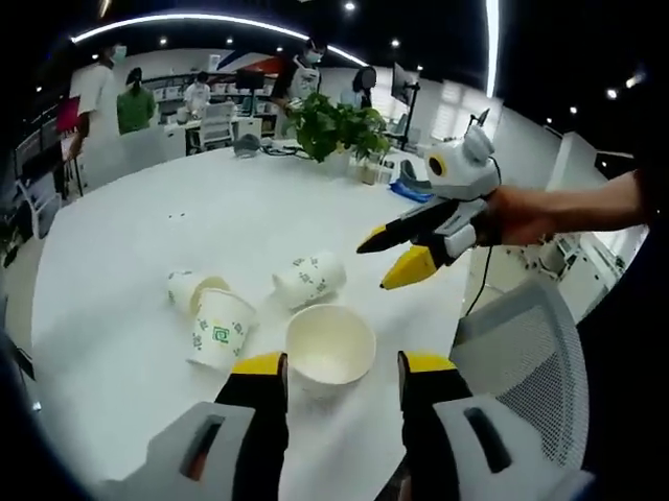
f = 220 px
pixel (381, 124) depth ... 0.700 m
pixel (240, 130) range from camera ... 2.488 m
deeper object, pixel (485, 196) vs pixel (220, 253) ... pixel (220, 253)
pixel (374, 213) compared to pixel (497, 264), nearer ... pixel (374, 213)
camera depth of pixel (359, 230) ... 0.511 m
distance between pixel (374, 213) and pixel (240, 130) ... 2.833 m
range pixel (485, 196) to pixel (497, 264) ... 2.730 m
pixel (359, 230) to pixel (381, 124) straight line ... 0.462 m
